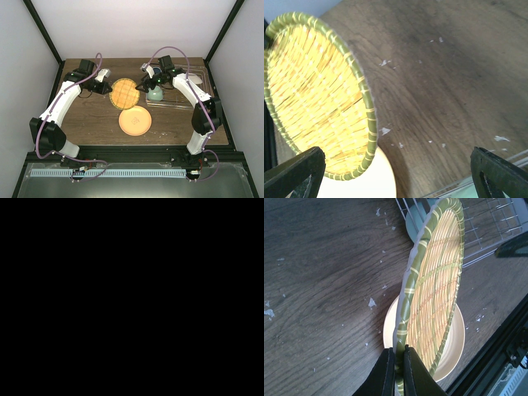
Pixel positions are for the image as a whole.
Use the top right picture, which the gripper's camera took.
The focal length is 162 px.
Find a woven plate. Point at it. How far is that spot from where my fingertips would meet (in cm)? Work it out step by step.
Where the fingertips would meet: at (397, 156), depth ≈ 9.5 cm
Woven plate: at (314, 103), depth ≈ 17.5 cm
Forward = object depth − fingertip depth = 17.5 − 9.5 = 8.0 cm
Right of the fingertips ≈ -9.0 cm
Down from the fingertips ≈ -2.9 cm
Distance = √(forward² + right² + down²) = √(8.0² + (-9.0)² + (-2.9)²) = 12.4 cm
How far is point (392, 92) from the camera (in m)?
0.35
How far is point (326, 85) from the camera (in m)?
0.16
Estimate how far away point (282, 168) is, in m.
0.07
